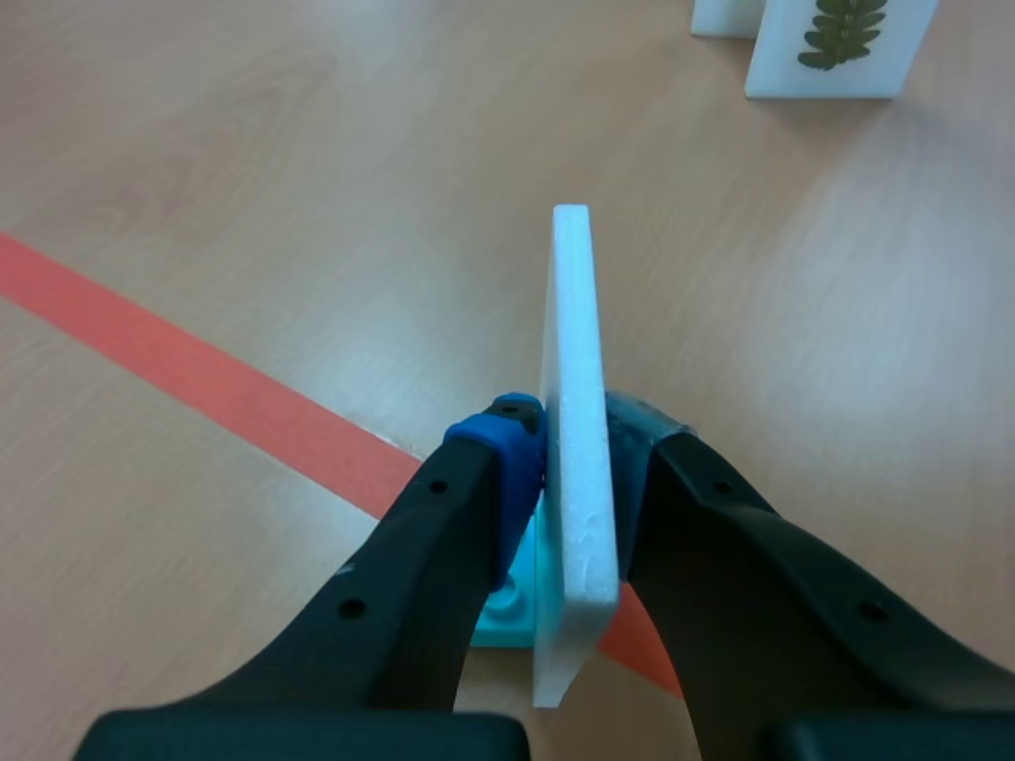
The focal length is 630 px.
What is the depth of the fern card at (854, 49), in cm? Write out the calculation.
True span ~ 6.2 cm
Edge pixels: (755, 49), (917, 49)
Span in the image = 917 - 755 = 162 px
Distance from the camera = focal length * true span / span in the image = 630 * 6.2 / 162 = 24.1 cm
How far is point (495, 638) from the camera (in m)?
0.138
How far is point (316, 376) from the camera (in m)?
0.185
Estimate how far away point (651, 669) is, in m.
0.142
